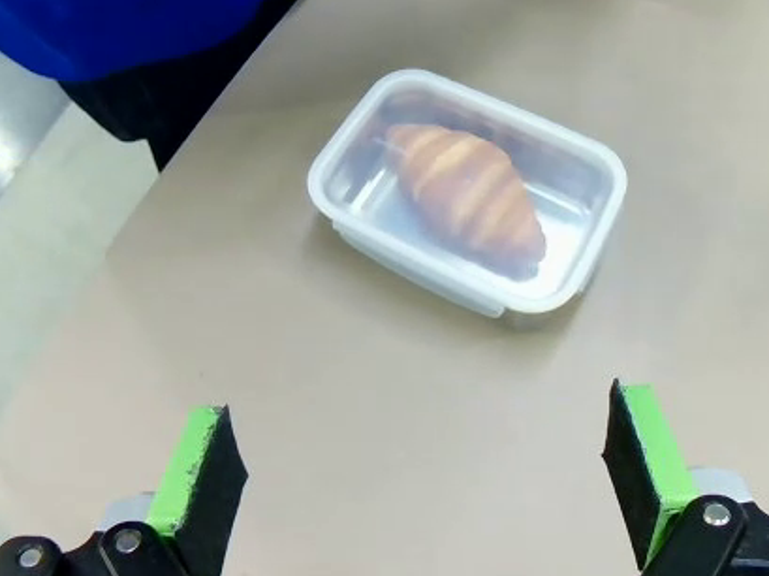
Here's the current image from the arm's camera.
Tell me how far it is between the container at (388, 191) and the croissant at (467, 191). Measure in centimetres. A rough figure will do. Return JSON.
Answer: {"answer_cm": 7}
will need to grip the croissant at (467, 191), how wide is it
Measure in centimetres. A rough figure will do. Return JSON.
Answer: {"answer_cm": 7}
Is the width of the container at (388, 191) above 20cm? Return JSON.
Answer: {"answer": false}
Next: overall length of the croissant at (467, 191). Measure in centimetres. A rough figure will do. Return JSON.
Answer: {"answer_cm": 12}
